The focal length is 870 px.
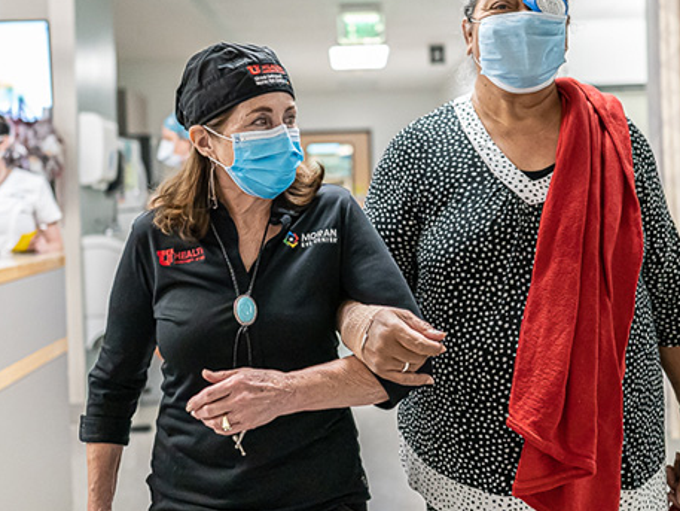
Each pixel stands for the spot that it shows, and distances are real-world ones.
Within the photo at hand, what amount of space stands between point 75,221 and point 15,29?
47.2 inches

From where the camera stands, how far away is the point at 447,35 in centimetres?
869

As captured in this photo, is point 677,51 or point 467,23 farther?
point 677,51

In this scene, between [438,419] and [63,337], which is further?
[63,337]

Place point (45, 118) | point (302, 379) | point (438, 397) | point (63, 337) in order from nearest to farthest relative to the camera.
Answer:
point (302, 379), point (438, 397), point (63, 337), point (45, 118)

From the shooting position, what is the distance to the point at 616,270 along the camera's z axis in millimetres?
1243

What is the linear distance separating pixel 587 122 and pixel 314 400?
0.58m

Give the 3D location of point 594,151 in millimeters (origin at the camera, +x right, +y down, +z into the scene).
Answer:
(374, -153, 1257)

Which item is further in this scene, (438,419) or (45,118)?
(45,118)

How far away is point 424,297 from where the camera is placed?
1.32 metres

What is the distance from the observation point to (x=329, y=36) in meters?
8.58

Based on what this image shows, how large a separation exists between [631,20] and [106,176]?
4265mm

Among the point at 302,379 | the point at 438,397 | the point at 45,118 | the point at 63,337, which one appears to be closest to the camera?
the point at 302,379

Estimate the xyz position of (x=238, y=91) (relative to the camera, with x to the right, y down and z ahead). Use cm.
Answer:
(-14, -23, 120)

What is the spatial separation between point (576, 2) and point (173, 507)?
5873 mm

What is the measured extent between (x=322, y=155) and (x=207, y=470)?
12424 millimetres

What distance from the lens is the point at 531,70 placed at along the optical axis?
1.30 metres

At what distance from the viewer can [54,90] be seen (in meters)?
5.20

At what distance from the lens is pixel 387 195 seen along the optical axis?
1366mm

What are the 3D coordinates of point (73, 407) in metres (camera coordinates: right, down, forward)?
(-1.58, 0.90, 5.25)

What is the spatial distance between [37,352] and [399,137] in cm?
207

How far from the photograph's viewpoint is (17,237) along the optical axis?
170 inches

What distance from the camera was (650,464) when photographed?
1.29 metres
